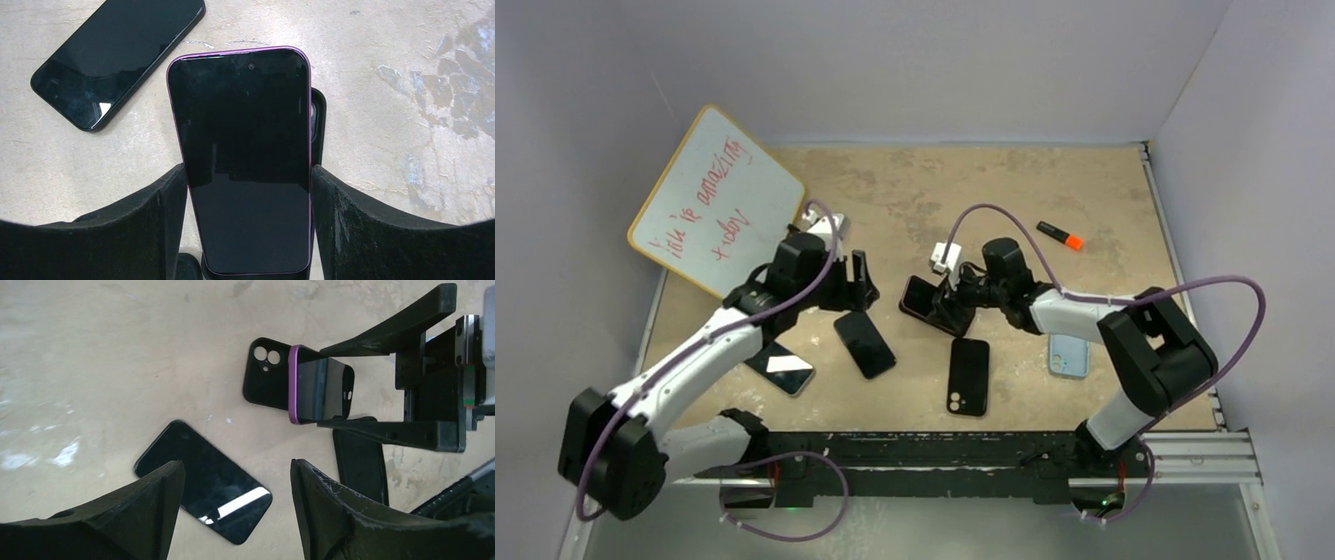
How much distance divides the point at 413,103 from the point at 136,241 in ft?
0.704

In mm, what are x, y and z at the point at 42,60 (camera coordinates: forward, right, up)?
(214, -180, 72)

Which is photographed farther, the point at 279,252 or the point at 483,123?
the point at 483,123

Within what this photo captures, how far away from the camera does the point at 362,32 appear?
0.211 meters

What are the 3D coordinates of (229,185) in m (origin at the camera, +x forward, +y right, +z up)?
(0.141, -0.013, -0.023)

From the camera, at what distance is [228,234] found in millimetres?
157

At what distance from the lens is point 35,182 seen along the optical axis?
198mm

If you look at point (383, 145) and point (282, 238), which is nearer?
point (282, 238)

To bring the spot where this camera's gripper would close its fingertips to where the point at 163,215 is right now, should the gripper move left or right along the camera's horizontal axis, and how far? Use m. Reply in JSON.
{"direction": "left", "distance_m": 0.034}

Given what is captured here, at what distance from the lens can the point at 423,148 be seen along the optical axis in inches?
7.66

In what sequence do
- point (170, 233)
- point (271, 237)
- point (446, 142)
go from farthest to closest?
point (446, 142) > point (271, 237) > point (170, 233)

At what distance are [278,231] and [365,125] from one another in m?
0.109

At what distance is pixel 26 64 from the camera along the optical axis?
214 mm

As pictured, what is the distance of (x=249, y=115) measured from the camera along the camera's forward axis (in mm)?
123

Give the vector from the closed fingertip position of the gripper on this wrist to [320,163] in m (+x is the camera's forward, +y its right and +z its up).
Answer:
(0.044, 0.054, 0.001)

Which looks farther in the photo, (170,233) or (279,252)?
(279,252)

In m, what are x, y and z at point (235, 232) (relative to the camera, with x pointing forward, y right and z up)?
(0.156, -0.010, -0.054)

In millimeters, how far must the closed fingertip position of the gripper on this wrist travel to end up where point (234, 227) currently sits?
37

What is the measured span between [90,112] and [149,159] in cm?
5.9

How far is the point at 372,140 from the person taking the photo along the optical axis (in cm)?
19.6

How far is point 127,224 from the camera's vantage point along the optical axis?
2.92 inches

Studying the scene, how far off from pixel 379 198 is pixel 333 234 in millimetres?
105

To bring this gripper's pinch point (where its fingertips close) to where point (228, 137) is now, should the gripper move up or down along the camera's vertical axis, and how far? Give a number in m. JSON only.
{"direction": "up", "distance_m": 0.019}

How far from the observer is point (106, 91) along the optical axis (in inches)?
7.89

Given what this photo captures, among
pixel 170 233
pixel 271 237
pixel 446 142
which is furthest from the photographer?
pixel 446 142

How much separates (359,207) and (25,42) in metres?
0.290

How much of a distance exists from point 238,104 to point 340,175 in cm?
11.2
